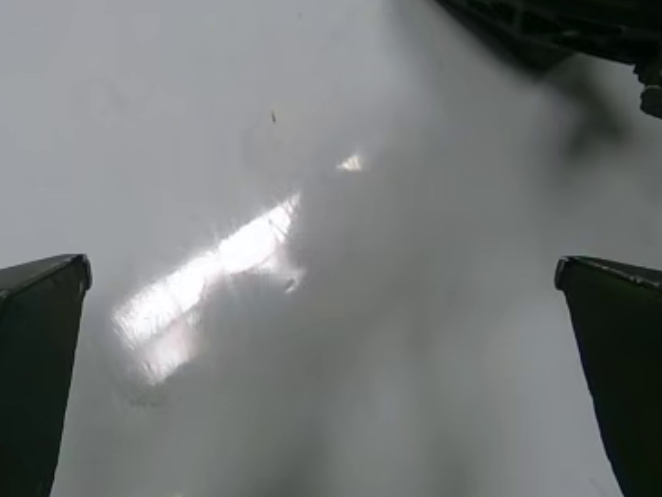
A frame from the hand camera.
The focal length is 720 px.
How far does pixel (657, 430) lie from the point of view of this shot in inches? 3
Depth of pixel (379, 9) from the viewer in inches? 8
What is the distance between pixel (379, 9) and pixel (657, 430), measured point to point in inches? 6
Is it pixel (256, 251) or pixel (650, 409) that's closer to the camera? pixel (650, 409)
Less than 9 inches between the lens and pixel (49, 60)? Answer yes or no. Yes.
